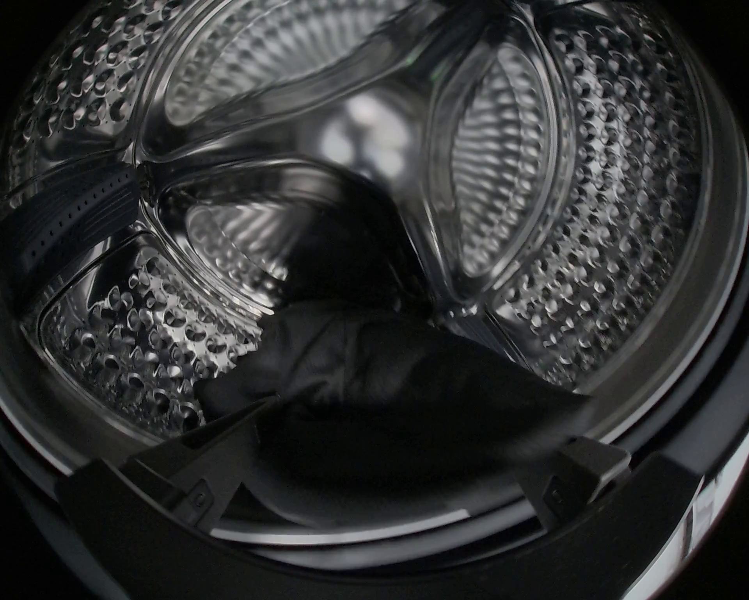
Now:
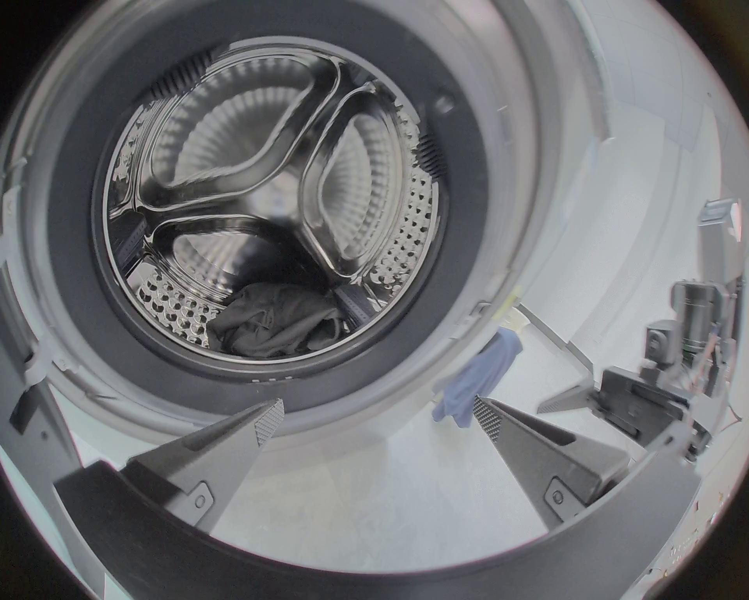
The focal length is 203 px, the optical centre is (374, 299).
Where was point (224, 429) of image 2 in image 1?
on the gripper
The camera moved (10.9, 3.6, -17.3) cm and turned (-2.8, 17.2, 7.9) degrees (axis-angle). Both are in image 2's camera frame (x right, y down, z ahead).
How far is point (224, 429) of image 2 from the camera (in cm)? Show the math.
Match in image 1: it moves with the camera, so can't triangulate
Depth ≈ 6.0 cm
